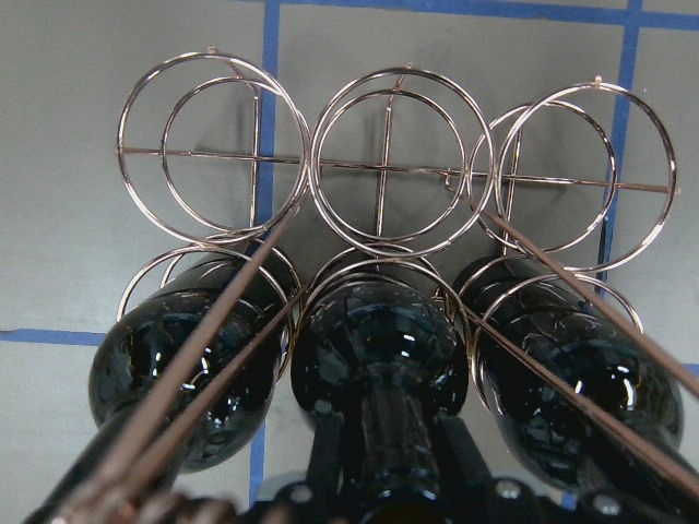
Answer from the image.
In this photo, does the surface at (572, 237) lie less than 60 cm from the point the shot was taken from? Answer yes or no.
=> yes
The surface at (170, 285) and the surface at (133, 317): distance in cm? Number only.
=> 3.1
Which is closer: the surface at (276, 502), the surface at (170, 285)?
=> surface at (276, 502)
